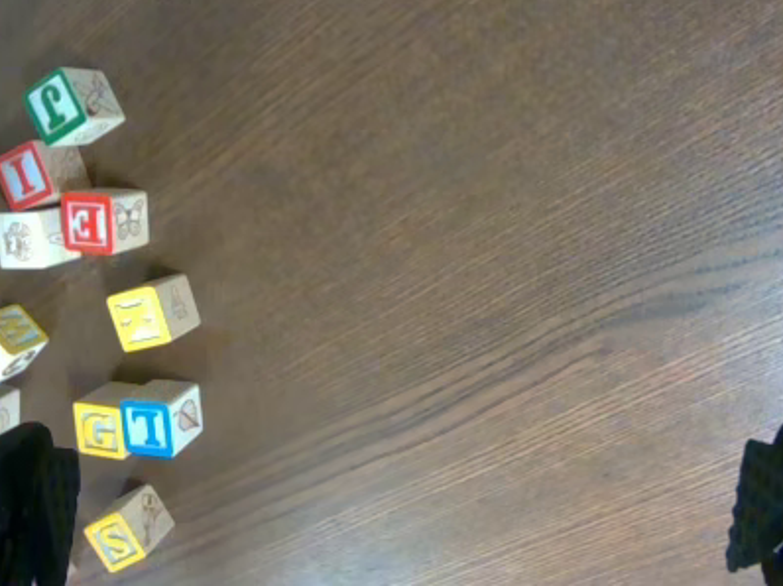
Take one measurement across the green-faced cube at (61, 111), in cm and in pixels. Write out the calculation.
Actual size: about 4.1 cm
Endpoints: (34, 125), (108, 88)
Size in the image = sqrt((108 - 34)^2 + (125 - 88)^2) = 83 px
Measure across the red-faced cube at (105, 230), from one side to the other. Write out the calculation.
Actual size: about 3.3 cm
Endpoints: (105, 189), (105, 254)
Size in the image = 254 - 189 = 65 px
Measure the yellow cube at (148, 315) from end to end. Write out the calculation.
Actual size: about 4.1 cm
Endpoints: (115, 327), (193, 301)
Size in the image = sqrt((193 - 115)^2 + (327 - 301)^2) = 82 px
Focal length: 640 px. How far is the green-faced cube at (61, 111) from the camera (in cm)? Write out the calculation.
Depth = focal length * actual size / size in the image = 640 * 4.1 / 83 = 31.6 cm
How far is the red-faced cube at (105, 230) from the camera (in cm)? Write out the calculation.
Depth = focal length * actual size / size in the image = 640 * 3.3 / 65 = 32.5 cm
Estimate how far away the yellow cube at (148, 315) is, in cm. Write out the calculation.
Depth = focal length * actual size / size in the image = 640 * 4.1 / 82 = 32.0 cm
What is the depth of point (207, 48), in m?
0.324
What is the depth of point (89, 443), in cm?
35.0
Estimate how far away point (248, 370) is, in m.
0.350
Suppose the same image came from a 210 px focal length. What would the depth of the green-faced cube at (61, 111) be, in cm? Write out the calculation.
Depth = focal length * actual size / size in the image = 210 * 4.1 / 83 = 10.4 cm
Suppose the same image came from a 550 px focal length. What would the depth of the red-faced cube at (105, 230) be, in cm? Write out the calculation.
Depth = focal length * actual size / size in the image = 550 * 3.3 / 65 = 27.9 cm
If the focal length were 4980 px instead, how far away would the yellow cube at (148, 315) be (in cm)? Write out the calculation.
Depth = focal length * actual size / size in the image = 4980 * 4.1 / 82 = 249.0 cm
